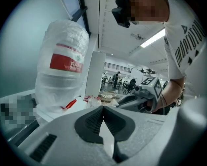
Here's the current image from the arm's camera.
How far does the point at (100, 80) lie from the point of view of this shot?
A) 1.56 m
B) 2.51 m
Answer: A)
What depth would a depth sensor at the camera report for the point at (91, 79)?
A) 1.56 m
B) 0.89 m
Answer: A)
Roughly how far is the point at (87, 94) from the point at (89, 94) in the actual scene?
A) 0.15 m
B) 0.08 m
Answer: B)
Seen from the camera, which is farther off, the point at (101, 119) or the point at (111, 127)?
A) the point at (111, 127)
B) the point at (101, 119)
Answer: B)
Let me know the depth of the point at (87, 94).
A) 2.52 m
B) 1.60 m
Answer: B)
